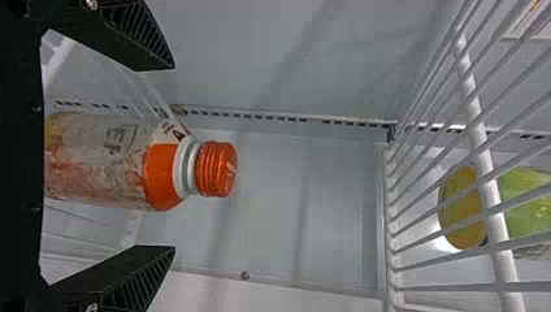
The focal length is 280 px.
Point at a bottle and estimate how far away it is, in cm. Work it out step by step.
Position in the image: (122, 163)
Edges: (137, 208), (143, 120)
Apparent span = √((143 − 137)² + (208 − 120)²) = 88 px
Physical span ≈ 5.7 cm
Distance from the camera = focal length × physical span / apparent span = 280 × 5.7 / 88 = 18.1 cm
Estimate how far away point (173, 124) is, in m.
0.189
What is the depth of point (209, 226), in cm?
33.8
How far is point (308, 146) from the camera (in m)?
0.375
